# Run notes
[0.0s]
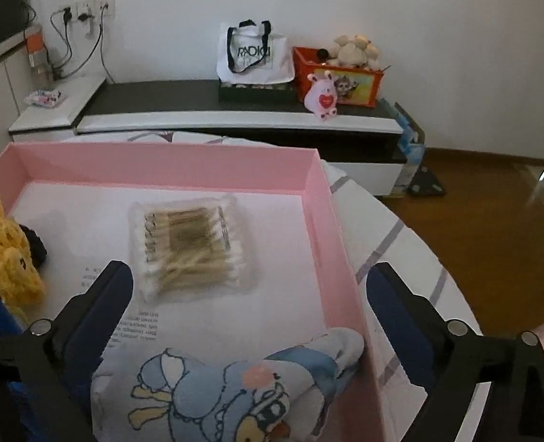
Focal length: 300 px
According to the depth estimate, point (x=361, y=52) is 98.2 cm from the camera.
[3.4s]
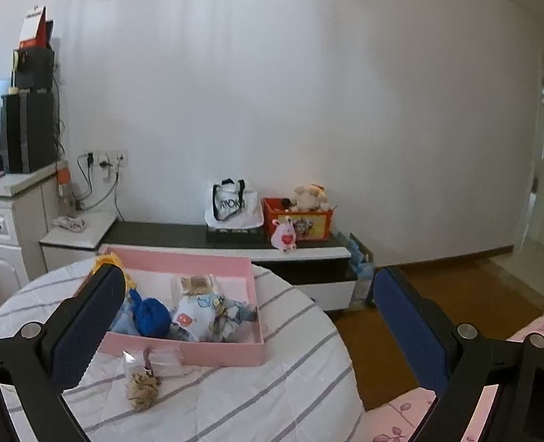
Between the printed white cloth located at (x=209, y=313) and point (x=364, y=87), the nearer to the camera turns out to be the printed white cloth located at (x=209, y=313).
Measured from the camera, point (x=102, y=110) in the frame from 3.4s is 128.1 cm away.
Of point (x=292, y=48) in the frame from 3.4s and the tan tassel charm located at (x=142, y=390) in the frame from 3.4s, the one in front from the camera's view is the tan tassel charm located at (x=142, y=390) in the frame from 3.4s.
